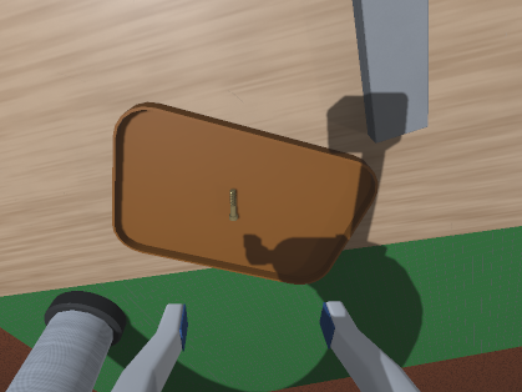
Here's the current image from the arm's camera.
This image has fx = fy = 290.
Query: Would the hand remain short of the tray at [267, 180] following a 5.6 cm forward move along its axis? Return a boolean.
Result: True
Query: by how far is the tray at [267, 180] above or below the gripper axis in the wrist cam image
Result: Target offset 2.6 cm up.
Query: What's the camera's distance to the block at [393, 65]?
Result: About 17.5 cm.
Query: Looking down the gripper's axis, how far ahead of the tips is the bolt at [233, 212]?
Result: 11.5 cm ahead.
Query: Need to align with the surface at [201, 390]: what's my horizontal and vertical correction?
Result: Move 5.8 cm to the left and 34.6 cm down.
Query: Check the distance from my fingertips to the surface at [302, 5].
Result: It measures 18.0 cm.
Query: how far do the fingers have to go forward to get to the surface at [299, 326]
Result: 13.6 cm along the approach axis.
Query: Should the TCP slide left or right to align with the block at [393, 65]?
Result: Confirmed: right.
